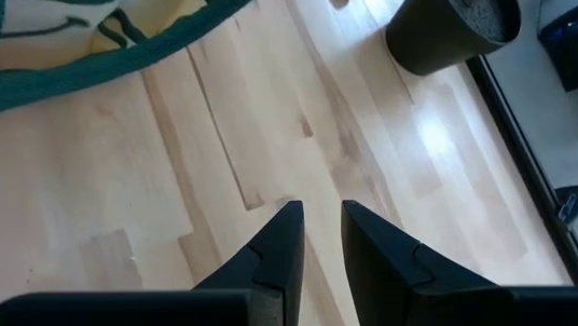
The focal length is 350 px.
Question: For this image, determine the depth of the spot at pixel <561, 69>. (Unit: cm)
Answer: The camera is 230.4 centimeters from the spot at pixel <561, 69>.

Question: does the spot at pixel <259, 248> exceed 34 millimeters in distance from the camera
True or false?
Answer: true

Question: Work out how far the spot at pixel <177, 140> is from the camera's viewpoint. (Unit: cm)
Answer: About 27.8 centimeters.

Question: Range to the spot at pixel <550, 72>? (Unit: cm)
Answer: It's about 228.2 centimeters away.

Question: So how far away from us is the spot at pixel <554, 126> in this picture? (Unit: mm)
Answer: Approximately 2118 millimeters.

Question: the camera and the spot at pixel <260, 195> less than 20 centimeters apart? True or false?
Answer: false

